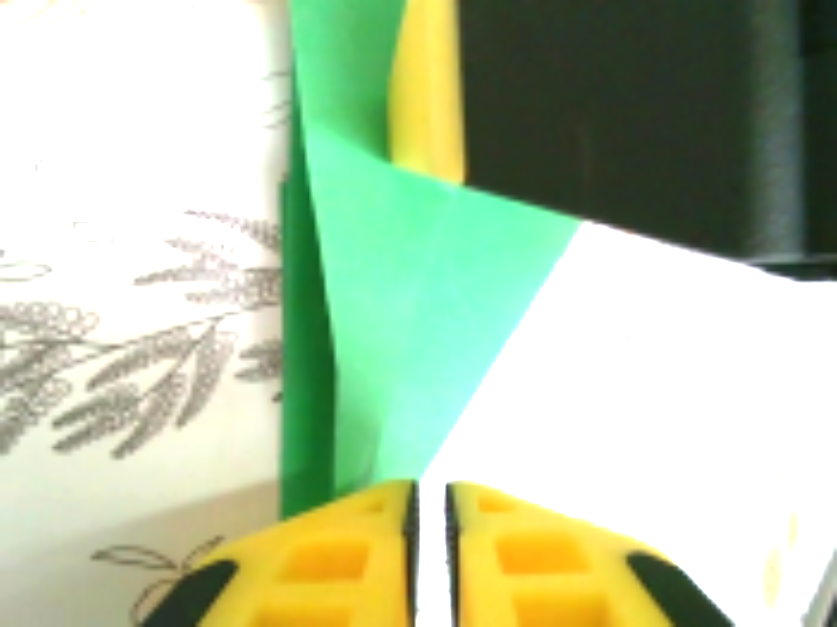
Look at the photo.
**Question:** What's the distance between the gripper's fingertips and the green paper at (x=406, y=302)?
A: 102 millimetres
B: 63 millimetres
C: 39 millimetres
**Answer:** C

